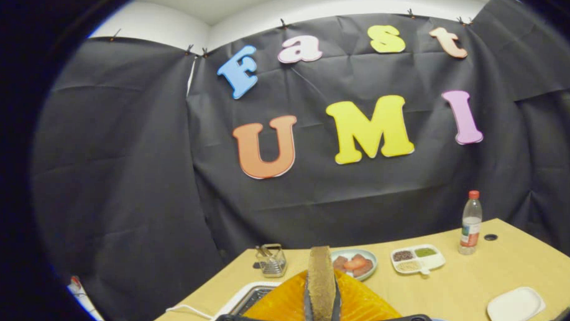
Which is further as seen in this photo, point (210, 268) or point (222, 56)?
point (222, 56)

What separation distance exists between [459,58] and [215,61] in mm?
1450

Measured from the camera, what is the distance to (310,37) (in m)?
0.925

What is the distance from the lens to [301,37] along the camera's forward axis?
942 millimetres

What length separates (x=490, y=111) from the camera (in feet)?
1.882

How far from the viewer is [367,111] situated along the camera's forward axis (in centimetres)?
83.9

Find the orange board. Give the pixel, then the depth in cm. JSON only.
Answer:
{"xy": [361, 305], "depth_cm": 7.1}

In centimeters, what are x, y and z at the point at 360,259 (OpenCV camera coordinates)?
(23.5, 37.0, 54.6)

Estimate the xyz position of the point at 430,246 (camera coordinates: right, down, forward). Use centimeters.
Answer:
(48.8, 33.4, 49.2)

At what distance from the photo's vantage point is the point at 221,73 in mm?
1079

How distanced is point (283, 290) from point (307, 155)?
33.16 inches

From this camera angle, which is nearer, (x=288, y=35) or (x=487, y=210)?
(x=487, y=210)

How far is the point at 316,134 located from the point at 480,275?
35.74 inches

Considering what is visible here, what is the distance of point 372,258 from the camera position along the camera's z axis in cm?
53.6

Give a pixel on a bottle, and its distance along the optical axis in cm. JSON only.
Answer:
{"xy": [471, 223], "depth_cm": 36.4}

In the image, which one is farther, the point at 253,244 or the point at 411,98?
the point at 253,244

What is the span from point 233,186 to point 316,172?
0.433m

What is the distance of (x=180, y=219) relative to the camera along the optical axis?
845 millimetres

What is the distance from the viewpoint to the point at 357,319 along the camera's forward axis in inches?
2.32

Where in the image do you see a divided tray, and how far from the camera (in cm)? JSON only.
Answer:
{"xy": [418, 259], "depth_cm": 44.2}
